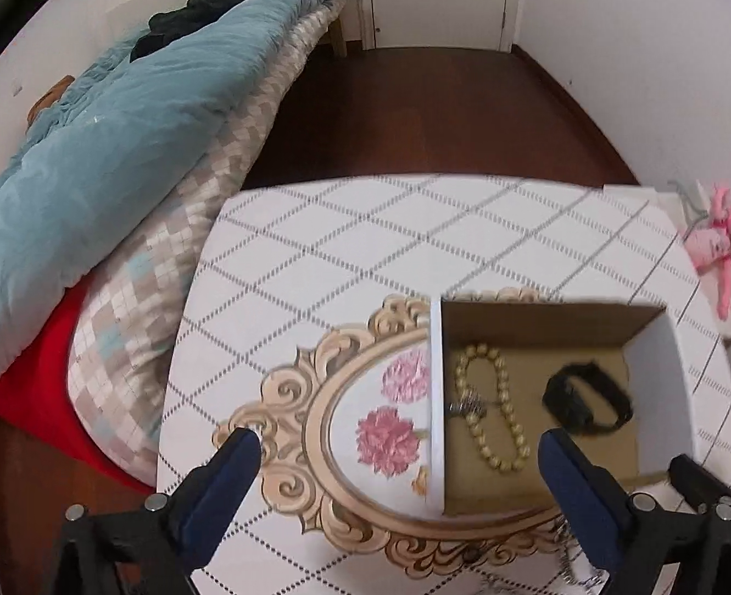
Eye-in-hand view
**Question:** Which has the larger depth value, point (581, 433) or point (320, 230)? Tell me briefly.
**Answer:** Point (320, 230) is more distant.

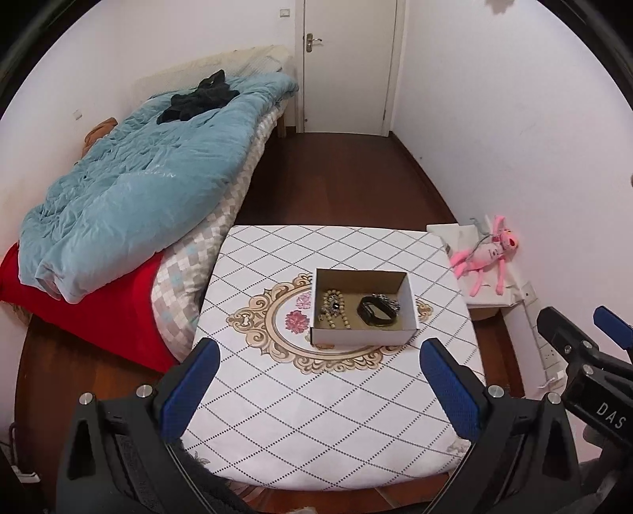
**Question:** Which has the larger depth value, point (470, 207) or point (369, 127)? Tell me briefly.
**Answer:** Point (369, 127) is more distant.

